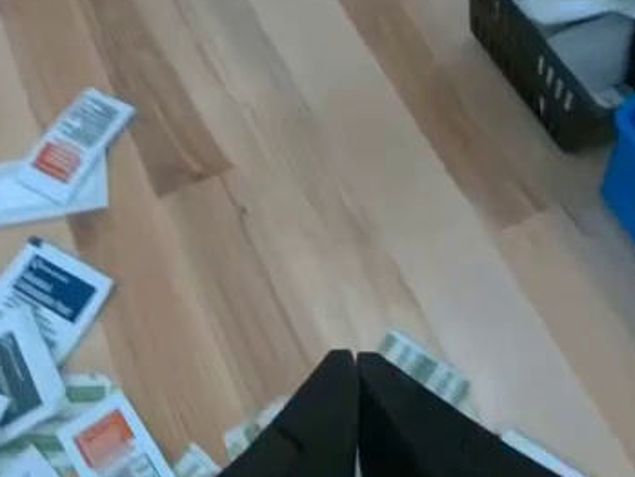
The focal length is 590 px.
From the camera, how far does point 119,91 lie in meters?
0.31

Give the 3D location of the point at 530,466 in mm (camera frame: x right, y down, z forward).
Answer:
(23, 25, 64)

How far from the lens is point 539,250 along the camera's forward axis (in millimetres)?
268

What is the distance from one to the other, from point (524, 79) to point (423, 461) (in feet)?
0.83

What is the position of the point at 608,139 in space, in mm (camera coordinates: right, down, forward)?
(127, -43, 264)

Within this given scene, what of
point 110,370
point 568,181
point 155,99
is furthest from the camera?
point 155,99

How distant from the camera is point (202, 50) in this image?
0.32 metres

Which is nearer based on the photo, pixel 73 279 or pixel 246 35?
pixel 73 279

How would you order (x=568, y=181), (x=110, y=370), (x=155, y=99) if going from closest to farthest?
(x=110, y=370) → (x=568, y=181) → (x=155, y=99)

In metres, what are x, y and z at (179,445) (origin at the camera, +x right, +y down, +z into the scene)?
(-0.057, 0.085, 0.235)

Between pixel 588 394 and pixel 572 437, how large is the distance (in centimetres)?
2.0

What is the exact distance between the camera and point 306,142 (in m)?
0.29

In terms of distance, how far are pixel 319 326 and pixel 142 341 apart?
0.08 meters

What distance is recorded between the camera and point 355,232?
274mm

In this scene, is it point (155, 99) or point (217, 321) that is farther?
point (155, 99)

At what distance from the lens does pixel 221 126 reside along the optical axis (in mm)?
300

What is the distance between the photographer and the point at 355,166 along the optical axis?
0.946ft

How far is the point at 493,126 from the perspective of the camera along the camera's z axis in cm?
29.6

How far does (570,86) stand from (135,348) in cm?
21.2

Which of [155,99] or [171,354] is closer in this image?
[171,354]

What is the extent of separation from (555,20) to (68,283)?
24.0 cm

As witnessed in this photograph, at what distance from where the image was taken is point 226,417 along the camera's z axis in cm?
24.0

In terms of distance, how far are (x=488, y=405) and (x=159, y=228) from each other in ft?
0.55
